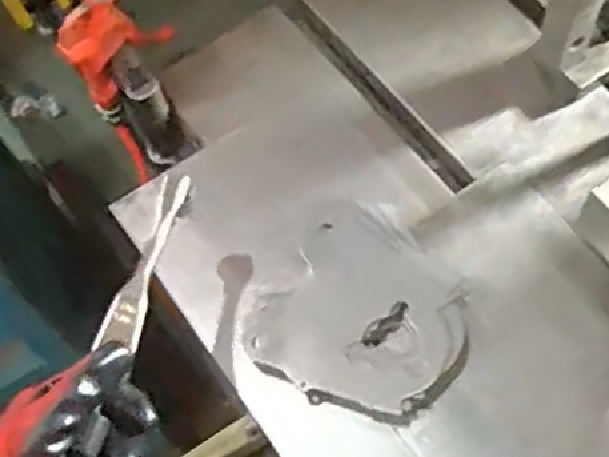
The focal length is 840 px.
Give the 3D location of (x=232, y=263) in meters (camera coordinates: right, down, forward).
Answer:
(-0.055, 0.027, 0.646)

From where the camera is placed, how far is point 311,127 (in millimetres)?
727

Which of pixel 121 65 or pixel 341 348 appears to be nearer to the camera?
pixel 341 348

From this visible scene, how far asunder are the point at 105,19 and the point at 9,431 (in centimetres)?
35.5

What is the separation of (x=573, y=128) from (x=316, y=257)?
0.24 meters

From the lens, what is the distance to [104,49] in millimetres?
681

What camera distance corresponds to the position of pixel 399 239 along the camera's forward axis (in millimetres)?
625

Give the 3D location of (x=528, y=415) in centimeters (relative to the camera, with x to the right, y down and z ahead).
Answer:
(15.7, 13.1, 57.5)

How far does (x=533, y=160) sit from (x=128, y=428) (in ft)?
1.23

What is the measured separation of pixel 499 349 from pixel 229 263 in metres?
0.21

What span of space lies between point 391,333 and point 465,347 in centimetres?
5.5

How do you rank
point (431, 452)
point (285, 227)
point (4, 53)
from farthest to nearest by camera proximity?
point (4, 53) → point (285, 227) → point (431, 452)

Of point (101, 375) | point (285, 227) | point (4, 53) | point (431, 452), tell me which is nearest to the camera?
point (101, 375)

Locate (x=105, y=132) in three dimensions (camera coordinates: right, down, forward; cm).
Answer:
(-42.1, -20.2, 181.6)

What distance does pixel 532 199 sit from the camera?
0.63m

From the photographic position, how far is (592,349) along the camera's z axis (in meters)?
0.59

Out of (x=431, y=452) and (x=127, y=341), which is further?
(x=431, y=452)

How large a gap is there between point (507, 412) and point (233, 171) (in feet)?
0.92

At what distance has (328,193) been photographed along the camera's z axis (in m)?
0.66

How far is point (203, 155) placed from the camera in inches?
26.40

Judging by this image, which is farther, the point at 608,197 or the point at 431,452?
the point at 431,452

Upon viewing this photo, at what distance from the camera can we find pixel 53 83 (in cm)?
176.0

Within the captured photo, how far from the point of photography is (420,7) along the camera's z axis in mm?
752
